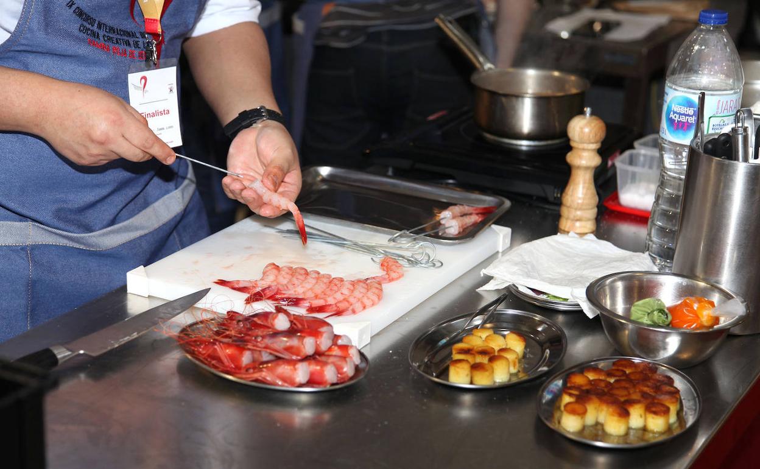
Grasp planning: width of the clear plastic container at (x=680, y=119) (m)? Roughly 0.09 metres
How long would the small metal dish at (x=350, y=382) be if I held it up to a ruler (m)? Roughly 0.20 metres
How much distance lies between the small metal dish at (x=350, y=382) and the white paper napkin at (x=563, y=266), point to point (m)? Roughly 0.41 metres
